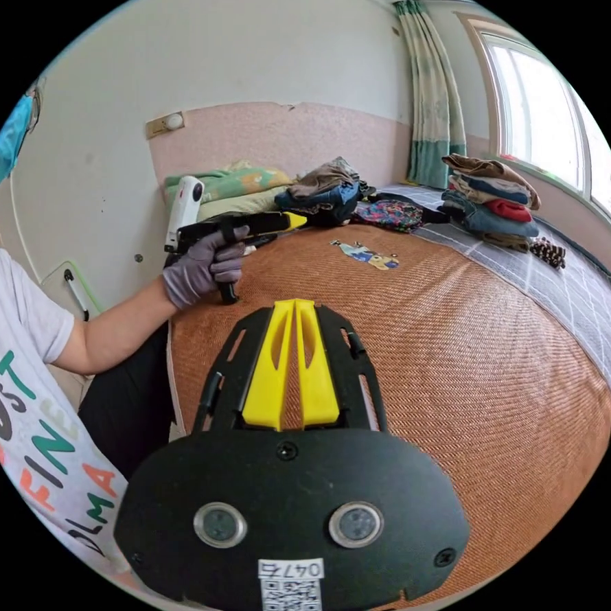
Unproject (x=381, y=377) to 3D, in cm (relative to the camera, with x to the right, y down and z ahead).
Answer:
(12.7, 11.9, 29.6)

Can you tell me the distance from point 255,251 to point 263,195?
1.408 ft

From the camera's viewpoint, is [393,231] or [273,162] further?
[273,162]

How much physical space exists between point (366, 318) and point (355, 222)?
61.3 centimetres

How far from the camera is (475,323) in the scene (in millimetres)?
349

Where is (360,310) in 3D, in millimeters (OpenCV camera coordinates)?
(120, 11, 415)

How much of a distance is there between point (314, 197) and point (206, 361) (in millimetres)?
739

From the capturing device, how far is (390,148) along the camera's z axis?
1.583 metres

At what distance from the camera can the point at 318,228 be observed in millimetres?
814

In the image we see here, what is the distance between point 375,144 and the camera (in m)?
1.485

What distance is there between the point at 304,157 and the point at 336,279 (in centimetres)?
135.0

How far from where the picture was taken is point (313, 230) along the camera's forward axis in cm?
79.8

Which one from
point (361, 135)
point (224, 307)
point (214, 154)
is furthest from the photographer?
point (361, 135)

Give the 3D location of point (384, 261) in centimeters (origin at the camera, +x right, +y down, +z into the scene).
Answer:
(24.7, -13.7, 56.3)

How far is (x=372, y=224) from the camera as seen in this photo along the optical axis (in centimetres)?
80.0

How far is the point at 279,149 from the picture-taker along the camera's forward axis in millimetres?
1156

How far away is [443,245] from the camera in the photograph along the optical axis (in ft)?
2.038

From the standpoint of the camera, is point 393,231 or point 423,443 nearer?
point 423,443

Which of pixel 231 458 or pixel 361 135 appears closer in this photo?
pixel 231 458

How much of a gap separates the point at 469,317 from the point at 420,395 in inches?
10.10

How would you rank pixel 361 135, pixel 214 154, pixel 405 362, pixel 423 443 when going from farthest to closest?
1. pixel 361 135
2. pixel 214 154
3. pixel 405 362
4. pixel 423 443

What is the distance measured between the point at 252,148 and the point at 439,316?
1485 millimetres

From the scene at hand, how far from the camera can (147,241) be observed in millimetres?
1013
